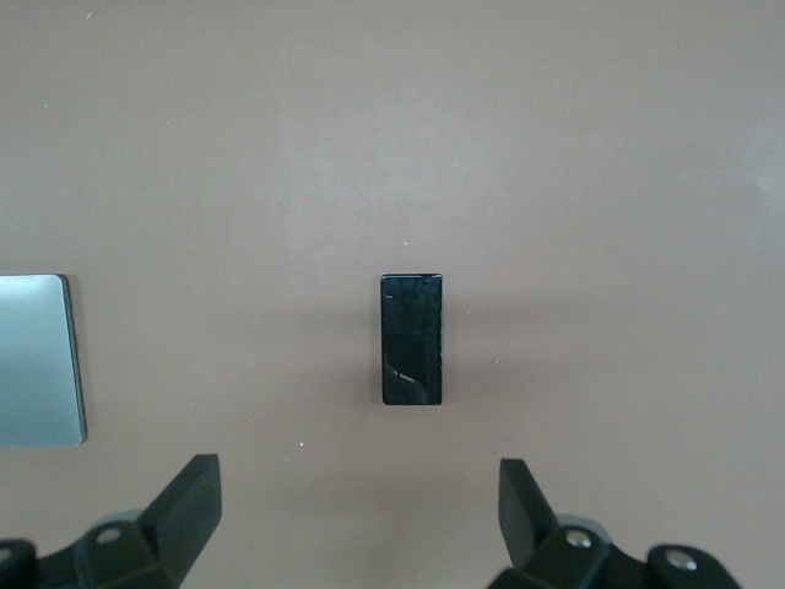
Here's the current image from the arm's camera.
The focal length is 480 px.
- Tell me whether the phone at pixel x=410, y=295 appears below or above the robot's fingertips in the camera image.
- above
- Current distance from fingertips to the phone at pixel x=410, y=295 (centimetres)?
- 39.3 centimetres
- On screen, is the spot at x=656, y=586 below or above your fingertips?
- below
